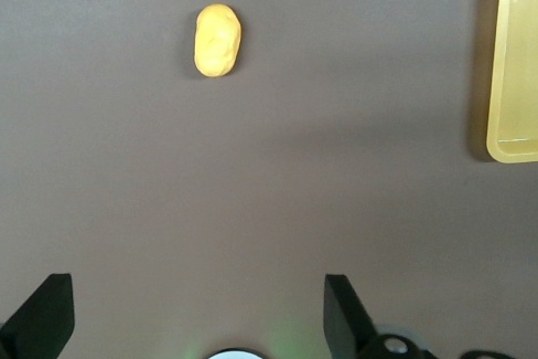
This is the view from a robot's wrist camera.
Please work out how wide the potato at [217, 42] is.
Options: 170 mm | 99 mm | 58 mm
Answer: 58 mm
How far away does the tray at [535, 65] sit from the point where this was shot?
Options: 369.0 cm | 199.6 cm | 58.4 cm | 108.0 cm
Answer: 58.4 cm
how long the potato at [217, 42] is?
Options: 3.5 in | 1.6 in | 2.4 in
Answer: 3.5 in
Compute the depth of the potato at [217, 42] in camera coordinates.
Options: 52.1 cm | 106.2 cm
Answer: 52.1 cm
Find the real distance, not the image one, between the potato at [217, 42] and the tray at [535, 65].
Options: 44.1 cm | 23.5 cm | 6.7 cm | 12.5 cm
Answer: 44.1 cm
